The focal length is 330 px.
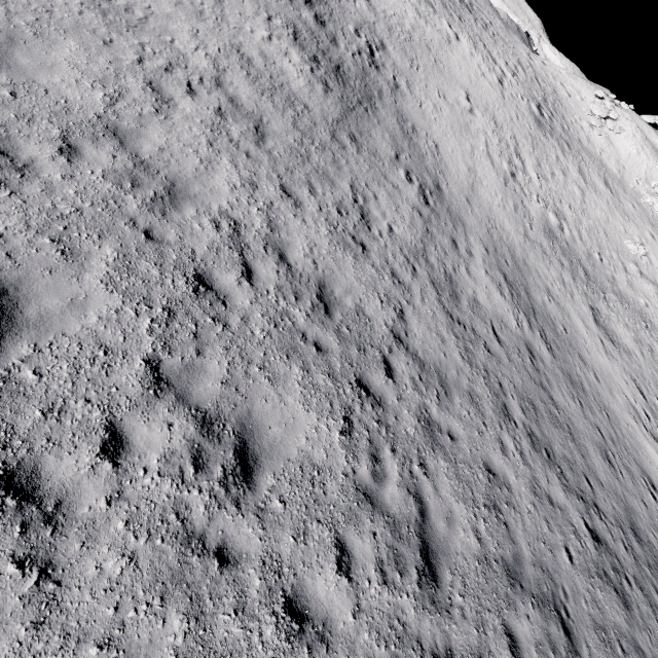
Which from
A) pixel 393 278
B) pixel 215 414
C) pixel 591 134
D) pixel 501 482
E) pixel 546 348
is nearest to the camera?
pixel 215 414

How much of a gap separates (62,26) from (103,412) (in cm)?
928

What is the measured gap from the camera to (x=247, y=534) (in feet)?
16.5

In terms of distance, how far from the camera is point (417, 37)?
20.3m

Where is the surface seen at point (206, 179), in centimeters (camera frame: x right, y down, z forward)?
(-298, -363, 798)

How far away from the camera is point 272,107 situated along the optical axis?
10633 millimetres

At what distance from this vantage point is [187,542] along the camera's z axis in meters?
4.63

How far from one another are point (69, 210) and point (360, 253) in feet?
22.4

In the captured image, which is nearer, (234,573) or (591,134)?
(234,573)

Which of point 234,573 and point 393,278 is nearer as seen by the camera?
point 234,573

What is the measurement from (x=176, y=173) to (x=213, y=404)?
5491 millimetres

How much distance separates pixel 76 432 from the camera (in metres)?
4.58

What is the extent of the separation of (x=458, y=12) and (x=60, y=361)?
123ft

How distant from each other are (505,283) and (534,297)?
220cm

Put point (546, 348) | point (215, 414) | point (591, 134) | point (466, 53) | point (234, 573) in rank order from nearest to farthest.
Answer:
point (234, 573)
point (215, 414)
point (546, 348)
point (466, 53)
point (591, 134)

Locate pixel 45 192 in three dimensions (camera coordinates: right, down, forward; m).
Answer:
(-5.07, -2.44, 5.89)

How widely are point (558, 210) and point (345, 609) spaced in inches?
994

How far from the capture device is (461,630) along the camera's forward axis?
6.02 metres

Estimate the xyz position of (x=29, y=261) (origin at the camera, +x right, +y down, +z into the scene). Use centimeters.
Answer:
(-479, -108, 525)

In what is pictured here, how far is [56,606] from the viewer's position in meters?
3.76

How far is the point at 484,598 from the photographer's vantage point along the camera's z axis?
259 inches

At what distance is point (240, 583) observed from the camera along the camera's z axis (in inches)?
185

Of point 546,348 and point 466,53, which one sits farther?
point 466,53
